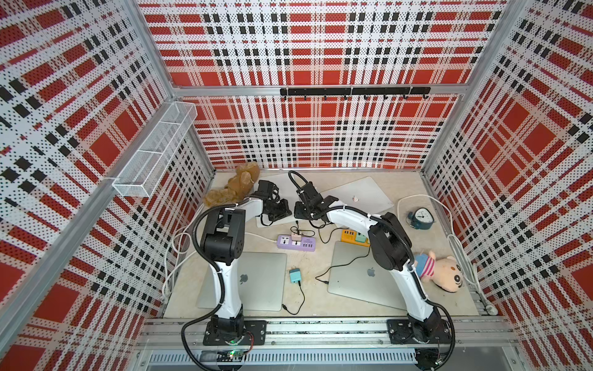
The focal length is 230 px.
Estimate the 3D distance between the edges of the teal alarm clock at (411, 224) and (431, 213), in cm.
9.9
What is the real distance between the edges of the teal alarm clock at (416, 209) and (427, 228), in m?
0.096
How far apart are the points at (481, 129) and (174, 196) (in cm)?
126.6
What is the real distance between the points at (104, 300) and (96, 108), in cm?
52.2
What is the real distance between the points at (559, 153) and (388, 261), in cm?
54.8
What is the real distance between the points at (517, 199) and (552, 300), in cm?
29.4
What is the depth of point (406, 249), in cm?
59.8
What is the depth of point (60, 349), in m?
0.517
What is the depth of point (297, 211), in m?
0.891
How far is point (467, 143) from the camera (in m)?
0.955
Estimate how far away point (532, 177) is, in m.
0.680
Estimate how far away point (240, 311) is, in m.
0.676
